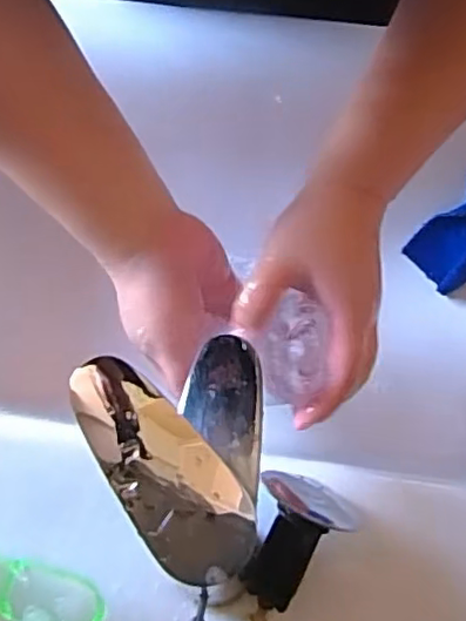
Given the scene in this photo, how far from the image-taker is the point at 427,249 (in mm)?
526

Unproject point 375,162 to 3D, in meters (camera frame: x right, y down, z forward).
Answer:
(0.084, -0.088, 0.399)

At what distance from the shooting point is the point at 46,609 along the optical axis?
1.226 feet

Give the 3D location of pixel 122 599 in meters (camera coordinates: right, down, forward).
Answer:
(-0.062, 0.162, 0.410)

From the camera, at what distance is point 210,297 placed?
1.454 feet

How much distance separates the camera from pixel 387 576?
0.428 metres

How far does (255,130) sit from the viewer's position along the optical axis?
21.06 inches

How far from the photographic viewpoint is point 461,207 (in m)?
0.502

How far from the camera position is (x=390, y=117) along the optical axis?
390 millimetres

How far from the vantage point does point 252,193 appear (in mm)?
549

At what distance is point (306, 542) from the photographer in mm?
382
